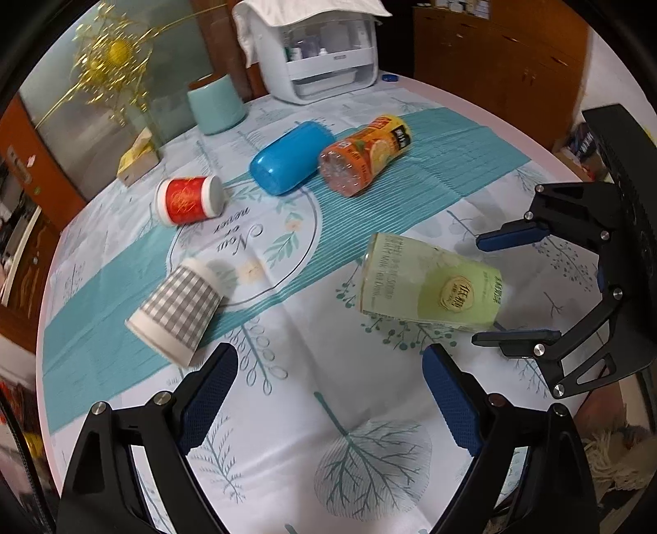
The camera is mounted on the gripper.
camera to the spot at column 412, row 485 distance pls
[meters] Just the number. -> 0.136
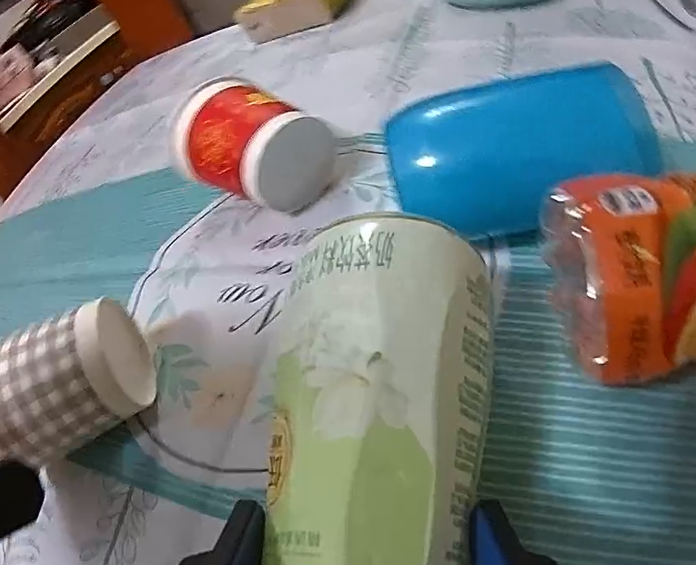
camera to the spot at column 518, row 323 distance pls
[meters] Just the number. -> 0.175
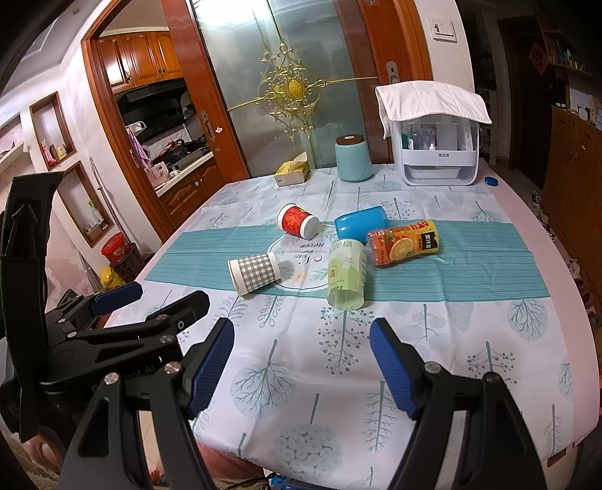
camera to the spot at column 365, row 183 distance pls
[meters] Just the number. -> 0.658
